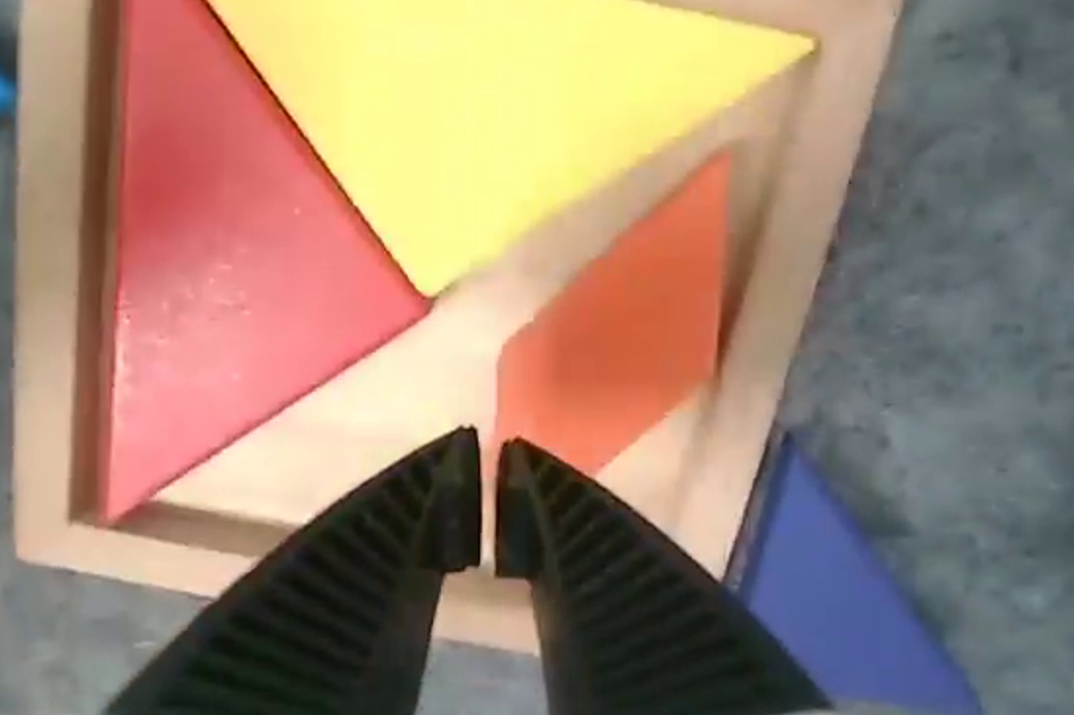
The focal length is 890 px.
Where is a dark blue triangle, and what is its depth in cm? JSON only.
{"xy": [837, 604], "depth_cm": 15.4}
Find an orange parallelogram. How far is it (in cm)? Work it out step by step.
Position in the image: (622, 324)
Edge pixels: (587, 268), (698, 389)
Size in pixels = √((698 - 587)² + (389 - 268)²) = 164 px
Real size ≈ 2.7 cm
Depth = focal length × real size / size in pixels = 890 × 2.7 / 164 = 14.7 cm
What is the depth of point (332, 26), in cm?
13.1
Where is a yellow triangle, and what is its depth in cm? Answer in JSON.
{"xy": [457, 108], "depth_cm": 13.4}
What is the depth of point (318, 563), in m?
0.098
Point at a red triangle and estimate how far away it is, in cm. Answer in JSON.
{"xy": [230, 271], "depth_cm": 14.4}
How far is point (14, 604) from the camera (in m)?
0.174
